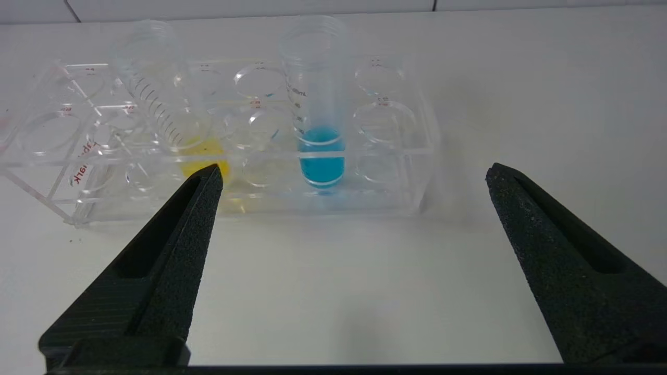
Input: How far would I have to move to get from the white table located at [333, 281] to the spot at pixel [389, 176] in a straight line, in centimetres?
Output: 9.2
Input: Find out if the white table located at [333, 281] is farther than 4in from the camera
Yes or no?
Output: yes
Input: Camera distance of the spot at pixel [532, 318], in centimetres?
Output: 20.1
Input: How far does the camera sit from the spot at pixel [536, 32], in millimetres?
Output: 368
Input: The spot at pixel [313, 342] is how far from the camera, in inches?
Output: 7.6
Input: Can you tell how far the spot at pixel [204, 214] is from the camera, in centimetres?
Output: 10.0
